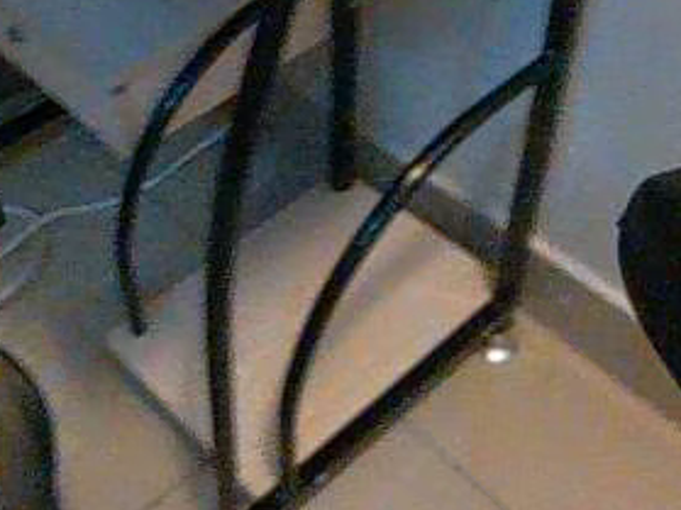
Prompt: Pixel [342, 91] is how far from the camera?
Response: Measured from the camera, pixel [342, 91] is 970 millimeters away.

Prompt: Please estimate how far pixel [259, 40] lies from pixel [137, 450].
Response: The distance from pixel [259, 40] to pixel [137, 450] is 553 millimeters.

Prompt: If I'm looking through this camera, how far away is pixel [528, 40]?
Response: The z-distance from the camera to pixel [528, 40] is 818 millimeters.

Prompt: Taking 290 millimeters as the threshold, is pixel [259, 40] beyond it from the camera?
Response: Yep.

Prompt: Measure the straight-line distance from pixel [528, 40] to pixel [406, 469].
Response: A straight line from pixel [528, 40] to pixel [406, 469] would be 396 millimeters long.

Prompt: Estimate how far from the lens pixel [137, 450] is.
Response: The distance from the camera to pixel [137, 450] is 955 millimeters.

Prompt: Which is farther away in this picture, pixel [35, 391] or pixel [345, 503]?
Response: Of pixel [35, 391] and pixel [345, 503], the more distant from the viewpoint is pixel [345, 503].

